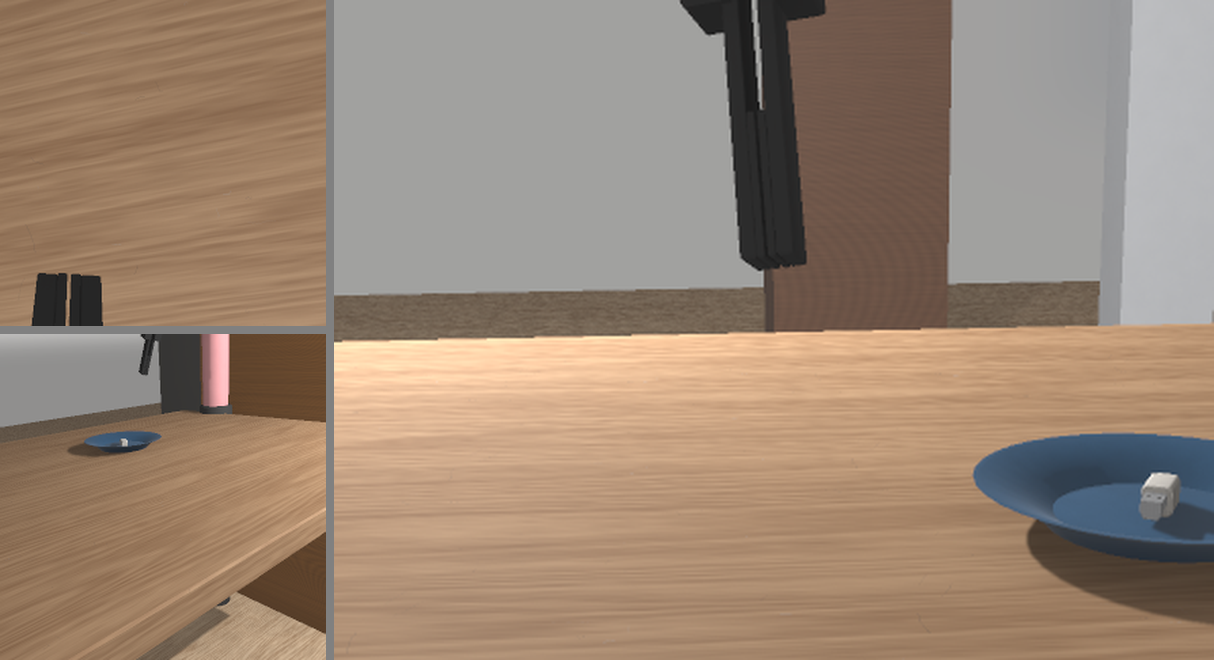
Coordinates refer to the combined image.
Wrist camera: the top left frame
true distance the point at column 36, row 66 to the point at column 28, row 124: 29 millimeters
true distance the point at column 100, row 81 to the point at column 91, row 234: 77 millimeters
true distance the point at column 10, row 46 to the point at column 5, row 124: 38 millimeters
